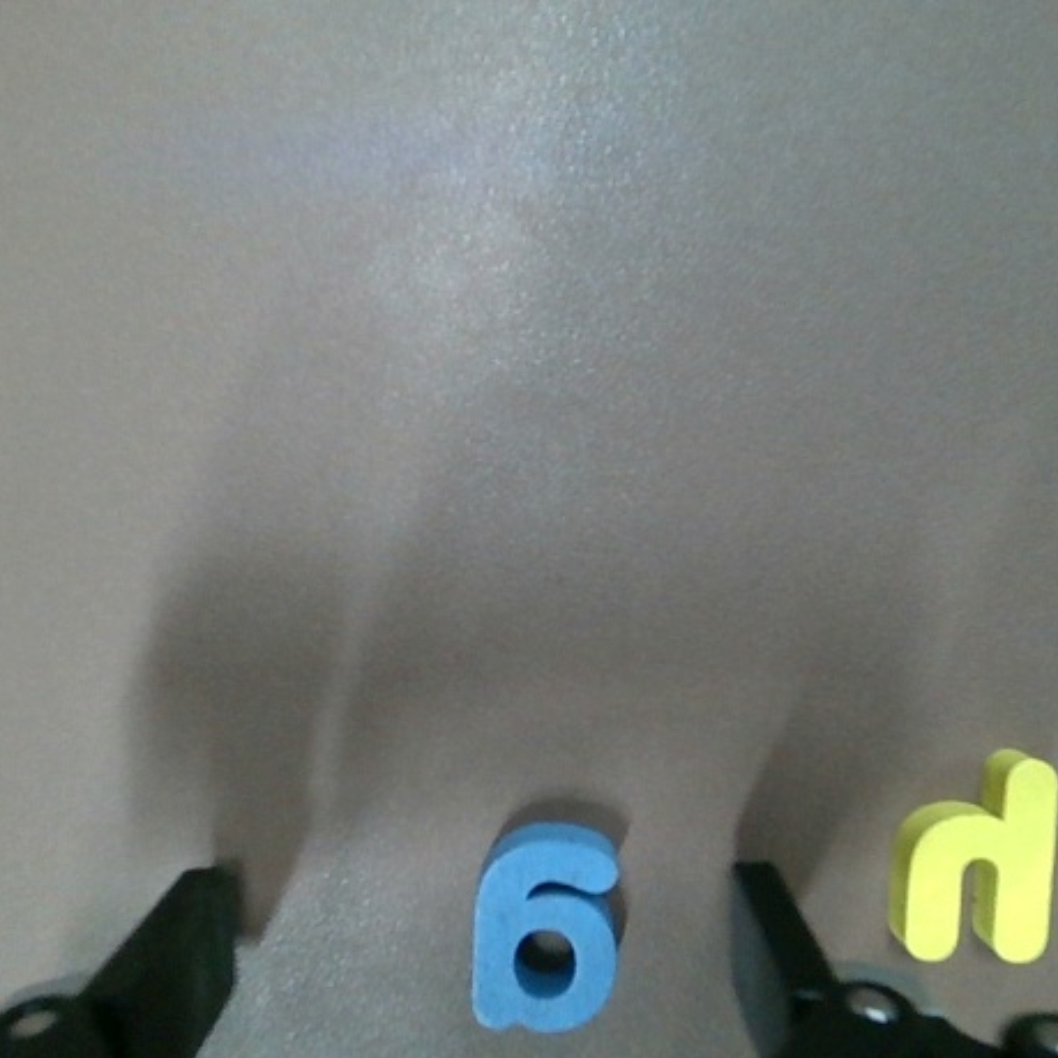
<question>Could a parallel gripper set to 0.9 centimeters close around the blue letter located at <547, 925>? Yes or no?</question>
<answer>No</answer>
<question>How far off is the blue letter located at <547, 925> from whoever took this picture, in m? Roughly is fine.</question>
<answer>Around 0.14 meters</answer>
